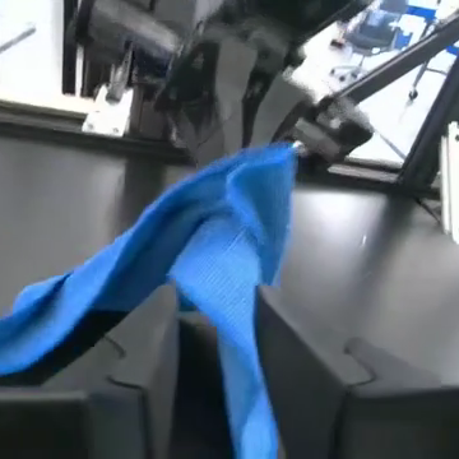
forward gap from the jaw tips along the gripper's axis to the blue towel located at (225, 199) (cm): 6.3
